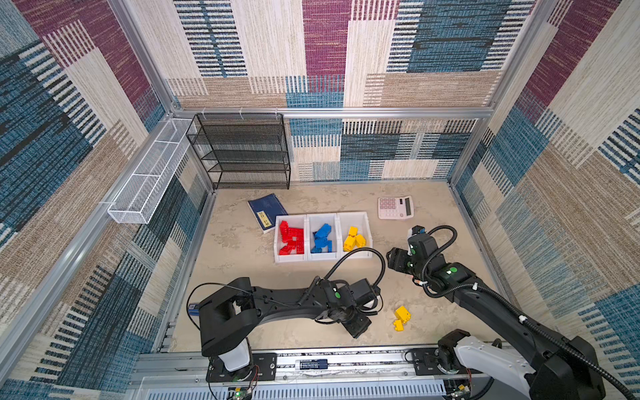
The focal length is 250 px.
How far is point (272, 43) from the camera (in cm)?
78.4
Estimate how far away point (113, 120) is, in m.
0.695
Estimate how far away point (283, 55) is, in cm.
81.2
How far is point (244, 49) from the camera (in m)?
0.795
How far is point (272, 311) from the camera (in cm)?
46.7
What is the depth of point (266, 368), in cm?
74.4
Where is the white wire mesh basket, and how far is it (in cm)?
(135, 203), 71.0 cm
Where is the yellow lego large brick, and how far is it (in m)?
(404, 315), 0.815 m
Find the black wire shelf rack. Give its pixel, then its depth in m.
(238, 150), 1.114 m
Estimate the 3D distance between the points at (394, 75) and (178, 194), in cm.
92.3
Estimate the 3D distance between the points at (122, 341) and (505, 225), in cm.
128.7
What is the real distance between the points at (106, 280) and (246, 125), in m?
0.684
